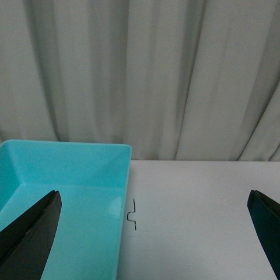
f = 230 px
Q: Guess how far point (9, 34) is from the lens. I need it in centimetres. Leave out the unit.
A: 39.4
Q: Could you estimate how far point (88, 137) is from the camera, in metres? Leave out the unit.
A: 0.524
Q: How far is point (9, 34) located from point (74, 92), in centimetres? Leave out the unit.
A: 14.6
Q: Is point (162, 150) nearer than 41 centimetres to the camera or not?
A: Nope.
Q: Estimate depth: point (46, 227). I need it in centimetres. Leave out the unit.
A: 8.4
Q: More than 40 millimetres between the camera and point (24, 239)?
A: Yep.
